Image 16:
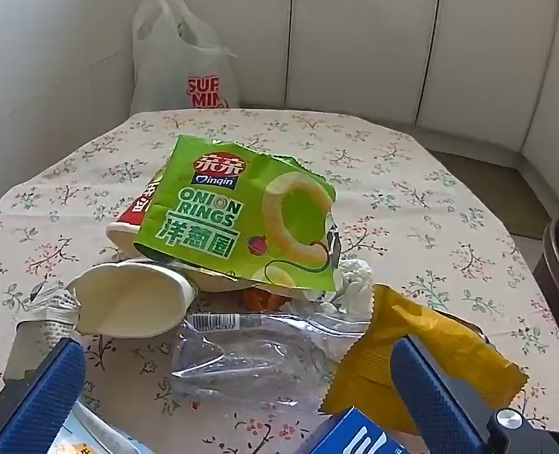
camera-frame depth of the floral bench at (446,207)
approximately 0.417 metres
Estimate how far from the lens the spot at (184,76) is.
approximately 0.847 metres
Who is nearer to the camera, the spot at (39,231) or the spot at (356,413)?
the spot at (356,413)
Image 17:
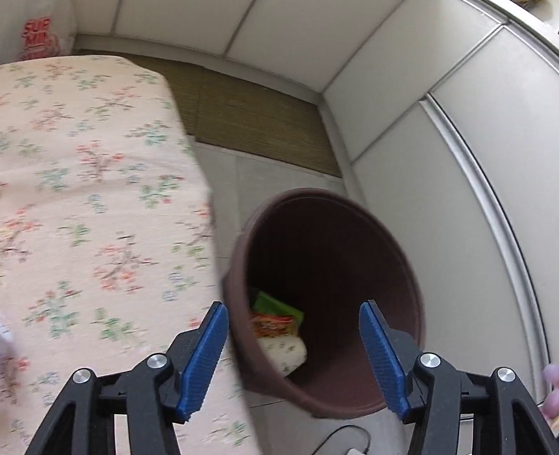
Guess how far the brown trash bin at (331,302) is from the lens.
approximately 0.453 metres
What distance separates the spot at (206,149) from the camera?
approximately 0.672 metres
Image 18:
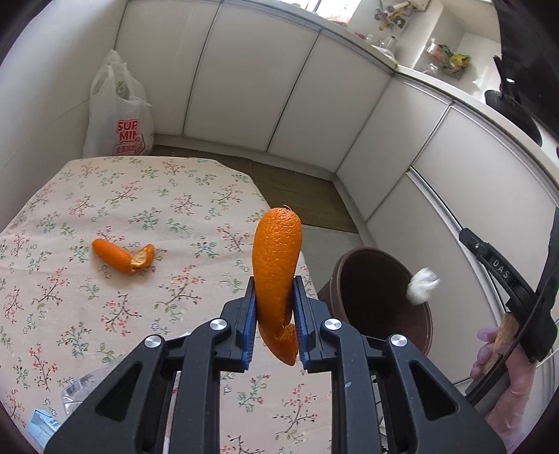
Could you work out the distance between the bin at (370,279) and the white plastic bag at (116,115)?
approximately 0.927 metres
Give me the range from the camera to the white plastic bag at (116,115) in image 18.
approximately 0.515 metres
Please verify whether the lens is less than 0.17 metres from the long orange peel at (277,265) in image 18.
yes
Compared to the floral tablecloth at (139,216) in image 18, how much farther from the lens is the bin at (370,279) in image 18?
approximately 0.159 metres
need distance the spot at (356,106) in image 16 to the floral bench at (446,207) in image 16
approximately 0.735 metres
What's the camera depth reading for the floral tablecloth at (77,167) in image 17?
approximately 0.220 metres
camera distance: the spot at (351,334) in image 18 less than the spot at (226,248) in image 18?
yes
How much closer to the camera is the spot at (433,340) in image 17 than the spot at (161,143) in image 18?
0.360 metres
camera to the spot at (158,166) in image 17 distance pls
approximately 0.272 metres
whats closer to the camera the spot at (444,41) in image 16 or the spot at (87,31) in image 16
the spot at (87,31) in image 16
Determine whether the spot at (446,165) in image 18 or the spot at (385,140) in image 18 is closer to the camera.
the spot at (446,165) in image 18
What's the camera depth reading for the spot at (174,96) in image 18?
approximately 0.688 metres
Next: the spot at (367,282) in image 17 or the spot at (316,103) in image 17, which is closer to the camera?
the spot at (367,282) in image 17
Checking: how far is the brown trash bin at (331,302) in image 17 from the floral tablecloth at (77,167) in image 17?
approximately 0.421 metres
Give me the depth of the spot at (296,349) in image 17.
approximately 0.384 metres
